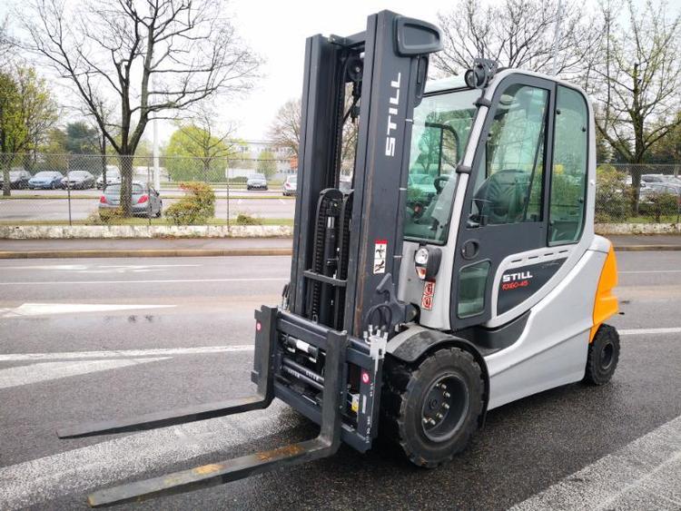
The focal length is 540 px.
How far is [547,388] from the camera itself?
14.7 feet

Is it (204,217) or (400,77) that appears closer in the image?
(400,77)

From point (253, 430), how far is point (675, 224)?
2112 centimetres

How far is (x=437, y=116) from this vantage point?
3.99 meters

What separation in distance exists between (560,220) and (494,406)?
161 cm

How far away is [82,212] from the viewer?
637 inches

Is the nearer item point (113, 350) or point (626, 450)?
point (626, 450)

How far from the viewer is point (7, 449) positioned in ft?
12.2

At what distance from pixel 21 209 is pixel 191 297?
1044cm

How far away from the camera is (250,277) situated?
1084 centimetres

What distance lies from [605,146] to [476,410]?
94.5 feet

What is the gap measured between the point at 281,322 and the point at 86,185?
602 inches

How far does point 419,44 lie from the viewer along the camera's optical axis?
3281 mm

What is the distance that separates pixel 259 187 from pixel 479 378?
1717 cm

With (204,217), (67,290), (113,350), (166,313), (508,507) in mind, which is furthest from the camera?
(204,217)

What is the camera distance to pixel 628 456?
12.5 ft

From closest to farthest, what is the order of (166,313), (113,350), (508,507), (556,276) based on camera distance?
(508,507) → (556,276) → (113,350) → (166,313)

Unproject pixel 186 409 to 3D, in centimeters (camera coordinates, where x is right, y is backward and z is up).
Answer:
(-106, -376, -107)

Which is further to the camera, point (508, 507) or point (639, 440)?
point (639, 440)

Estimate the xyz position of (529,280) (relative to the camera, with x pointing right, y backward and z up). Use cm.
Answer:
(149, -430, -19)

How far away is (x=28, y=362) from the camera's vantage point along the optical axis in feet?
18.1

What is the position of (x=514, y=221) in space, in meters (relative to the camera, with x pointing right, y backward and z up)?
(1.29, -4.05, 0.26)

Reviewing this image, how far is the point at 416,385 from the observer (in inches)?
131
